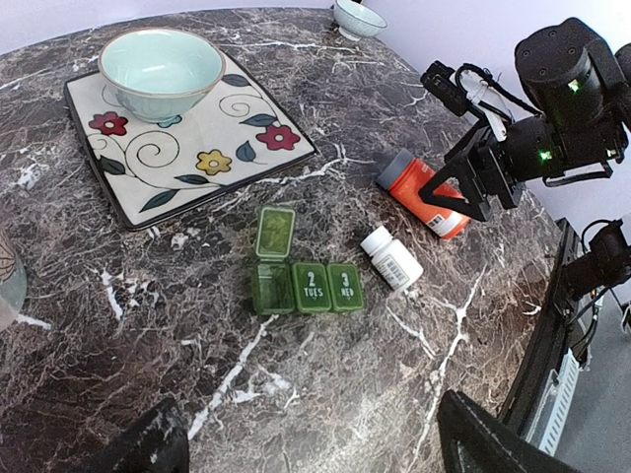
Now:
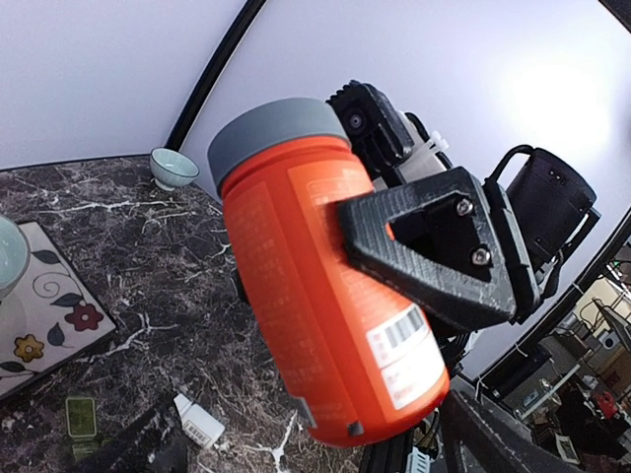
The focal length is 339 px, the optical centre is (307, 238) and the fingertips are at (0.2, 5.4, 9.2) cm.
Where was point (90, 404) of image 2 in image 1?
[288, 218]
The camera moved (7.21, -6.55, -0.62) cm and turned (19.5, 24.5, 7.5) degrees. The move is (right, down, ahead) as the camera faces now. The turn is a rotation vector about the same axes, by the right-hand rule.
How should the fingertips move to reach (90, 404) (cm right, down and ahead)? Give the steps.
Match in image 1: (288, 218)
Lens distortion: too large to triangulate
Depth ≈ 22.6 cm
Right of the camera ≈ -18.7 cm
Down from the camera ≈ 14.3 cm
From the fingertips = (right, down, depth) − fingertips = (-18.7, 14.3, 22.6) − (0.2, 5.4, 9.2) = (-18.9, 8.9, 13.4) cm
If I closed now, would that point be between the fingertips? no
